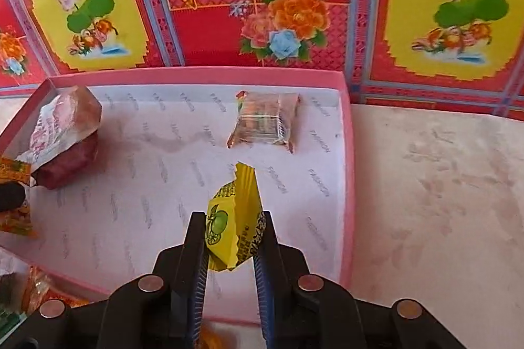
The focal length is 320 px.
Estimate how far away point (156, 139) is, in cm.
24.4
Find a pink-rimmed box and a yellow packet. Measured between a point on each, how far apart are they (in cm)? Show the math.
Pink-rimmed box: pixel (169, 120), depth ≈ 25.7 cm
Yellow packet: pixel (236, 222), depth ≈ 9.4 cm
Gap in the image plane ≈ 6.5 cm
Depth gap = 25.7 − 9.4 = 16.3 cm
Total distance = √(gap in the image plane² + depth gap²) = √(6.5² + 16.3²) = 17.5 cm
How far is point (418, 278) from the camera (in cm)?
14.2
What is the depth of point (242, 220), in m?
0.10
